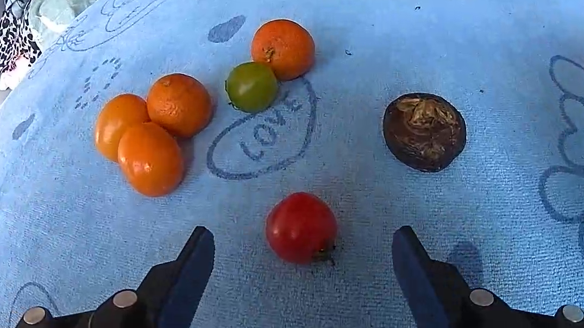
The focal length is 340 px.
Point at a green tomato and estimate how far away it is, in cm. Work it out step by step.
Position in the image: (251, 87)
Opposite edges: (240, 64), (263, 110)
Span in pixels = sqrt((263 - 240)^2 + (110 - 64)^2) = 51 px
Actual span: about 3.0 cm
Depth = focal length * actual span / span in pixels = 340 * 3.0 / 51 = 20.0 cm
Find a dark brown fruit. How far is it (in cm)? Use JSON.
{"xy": [424, 131], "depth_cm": 14.1}
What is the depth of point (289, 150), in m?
0.176
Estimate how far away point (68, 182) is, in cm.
19.3
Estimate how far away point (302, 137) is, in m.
0.180
